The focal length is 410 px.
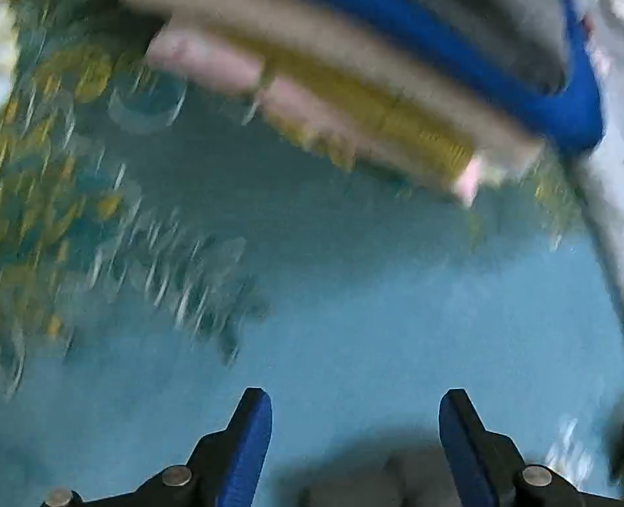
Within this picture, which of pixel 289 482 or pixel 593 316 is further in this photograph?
pixel 593 316

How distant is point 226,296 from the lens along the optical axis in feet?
0.749

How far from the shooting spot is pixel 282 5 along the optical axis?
20.3 centimetres

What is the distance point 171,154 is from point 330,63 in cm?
11.4

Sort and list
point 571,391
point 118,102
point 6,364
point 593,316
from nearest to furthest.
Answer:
point 6,364, point 118,102, point 571,391, point 593,316

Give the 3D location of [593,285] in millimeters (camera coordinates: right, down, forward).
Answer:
(363, 33, 440)

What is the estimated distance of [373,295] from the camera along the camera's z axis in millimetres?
273

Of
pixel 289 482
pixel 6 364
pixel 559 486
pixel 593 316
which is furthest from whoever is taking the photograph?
pixel 593 316

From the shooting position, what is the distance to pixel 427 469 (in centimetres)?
23.5

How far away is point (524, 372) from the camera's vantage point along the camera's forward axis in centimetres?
31.2

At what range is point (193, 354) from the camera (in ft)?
0.678

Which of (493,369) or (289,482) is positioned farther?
(493,369)

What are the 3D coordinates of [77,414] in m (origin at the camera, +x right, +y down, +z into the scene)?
(-0.118, 0.075, 0.167)

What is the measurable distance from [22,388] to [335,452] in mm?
176

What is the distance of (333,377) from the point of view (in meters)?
0.236

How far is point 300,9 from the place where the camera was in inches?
8.04

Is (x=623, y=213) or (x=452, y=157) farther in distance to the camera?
(x=623, y=213)

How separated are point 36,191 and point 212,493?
0.699ft

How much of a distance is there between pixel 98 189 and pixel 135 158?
0.032 m

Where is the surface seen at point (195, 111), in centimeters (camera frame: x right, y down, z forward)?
(-8.3, -10.1, 27.0)

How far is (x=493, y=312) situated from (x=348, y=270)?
14.3 cm

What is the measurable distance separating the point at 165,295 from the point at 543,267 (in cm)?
37.0

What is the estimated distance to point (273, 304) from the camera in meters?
0.239
